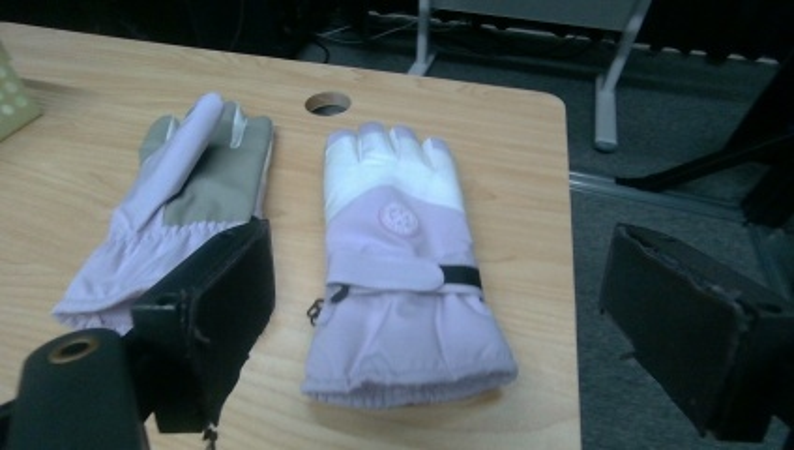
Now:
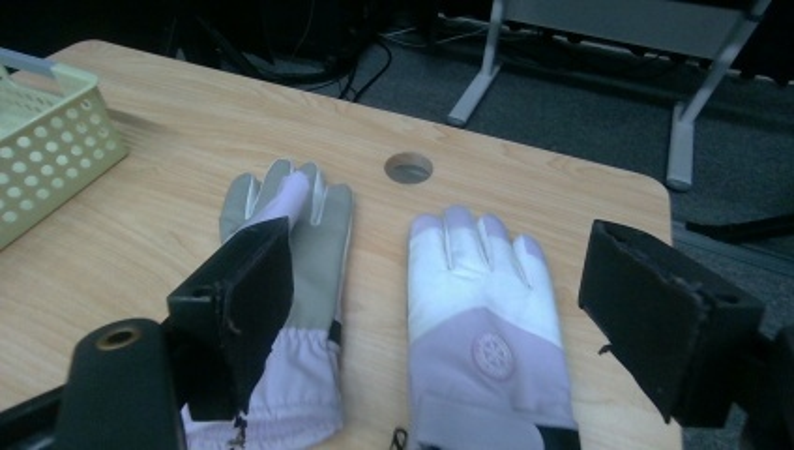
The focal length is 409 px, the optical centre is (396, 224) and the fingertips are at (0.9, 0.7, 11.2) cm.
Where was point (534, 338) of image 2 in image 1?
[439, 207]
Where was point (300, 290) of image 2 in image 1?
[219, 194]
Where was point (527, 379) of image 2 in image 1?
[431, 237]
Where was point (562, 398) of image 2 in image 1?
[464, 248]
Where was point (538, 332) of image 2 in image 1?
[442, 202]
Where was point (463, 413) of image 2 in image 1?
[371, 260]
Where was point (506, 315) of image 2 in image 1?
[412, 192]
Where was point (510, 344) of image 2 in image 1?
[415, 211]
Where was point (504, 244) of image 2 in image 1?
[412, 142]
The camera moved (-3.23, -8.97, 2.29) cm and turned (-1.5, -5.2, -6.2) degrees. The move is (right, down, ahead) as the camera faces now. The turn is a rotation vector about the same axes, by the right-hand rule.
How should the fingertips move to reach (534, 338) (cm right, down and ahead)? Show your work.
In image 1: (439, 207)
Lens distortion: small
With the camera's turn undone = (439, 207) rotated by (1.5, 5.2, 6.2) degrees = (479, 203)
Shift in y = 203 - 338 = -135 px
Pixels from centre = 203 - 224 = -21 px
Depth = (focal length * move down - pixels from centre * move ahead) / shift = (409 * (-8.97) - (-21) * 2.29) / (-135) = (-3668.73 - (-48.09)) / (-135) = -3620.64 / (-135) = 26.8 cm
Right of the camera = (x - centre x) * depth / focal length = (534 - 396) * 26.8 / 409 = 9.0 cm
Down from the camera = (y - centre y) * depth / focal length = (338 - 224) * 26.8 / 409 = 7.5 cm
From the fingertips = (right, down, depth) - fingertips = (9.0, 7.5, 26.8) - (0.9, 0.7, 11.2) = (8.1, 6.8, 15.6) cm
Between the fingers? no
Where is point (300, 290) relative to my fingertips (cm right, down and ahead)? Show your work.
In image 1: (219, 194)
Lens distortion: small
With the camera's turn undone = (219, 194) rotated by (1.5, 5.2, 6.2) degrees = (266, 168)
Shift in y = 168 - 290 = -122 px
Pixels from centre = 168 - 224 = -56 px
Depth = (focal length * move down - pixels from centre * move ahead) / shift = (409 * (-8.97) - (-56) * 2.29) / (-122) = (-3668.73 - (-128.24)) / (-122) = -3540.49 / (-122) = 29.0 cm
Right of the camera = (x - centre x) * depth / focal length = (300 - 396) * 29.0 / 409 = -6.8 cm
Down from the camera = (y - centre y) * depth / focal length = (290 - 224) * 29.0 / 409 = 4.7 cm
From the fingertips = (right, down, depth) - fingertips = (-6.8, 4.7, 29.0) - (0.9, 0.7, 11.2) = (-7.7, 4.0, 17.8) cm
Between the fingers? no
